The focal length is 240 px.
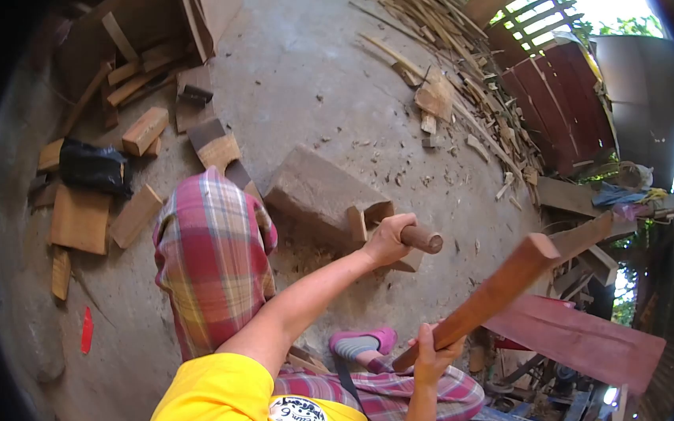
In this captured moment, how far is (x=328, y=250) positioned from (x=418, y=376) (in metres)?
0.462

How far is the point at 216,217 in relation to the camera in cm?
18.8

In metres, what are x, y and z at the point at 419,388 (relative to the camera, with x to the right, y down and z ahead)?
(0.128, 0.283, 0.292)

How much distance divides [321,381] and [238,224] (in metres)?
0.295

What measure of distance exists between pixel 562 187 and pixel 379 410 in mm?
2149

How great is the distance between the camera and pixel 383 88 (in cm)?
90.4

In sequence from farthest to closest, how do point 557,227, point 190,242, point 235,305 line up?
point 557,227 > point 235,305 > point 190,242

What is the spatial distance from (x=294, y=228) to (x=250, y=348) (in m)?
0.483

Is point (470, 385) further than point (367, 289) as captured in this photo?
No

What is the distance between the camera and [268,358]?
215 millimetres

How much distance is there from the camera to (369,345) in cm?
62.6

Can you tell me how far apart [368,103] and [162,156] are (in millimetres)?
721

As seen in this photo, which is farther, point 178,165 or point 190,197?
point 178,165

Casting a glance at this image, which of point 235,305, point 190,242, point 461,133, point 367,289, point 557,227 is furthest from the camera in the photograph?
point 557,227

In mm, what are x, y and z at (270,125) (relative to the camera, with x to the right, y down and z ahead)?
(-202, -260, 687)

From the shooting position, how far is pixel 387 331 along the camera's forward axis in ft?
2.373

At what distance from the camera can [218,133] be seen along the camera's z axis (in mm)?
581

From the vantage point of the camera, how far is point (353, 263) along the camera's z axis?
1.305 feet

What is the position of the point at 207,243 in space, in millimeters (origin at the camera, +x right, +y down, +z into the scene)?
(-109, 26, 182)

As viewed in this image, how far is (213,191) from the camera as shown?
0.639 ft

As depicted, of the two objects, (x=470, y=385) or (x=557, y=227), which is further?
(x=557, y=227)

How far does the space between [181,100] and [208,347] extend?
0.653 m

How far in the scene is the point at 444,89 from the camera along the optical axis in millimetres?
1021
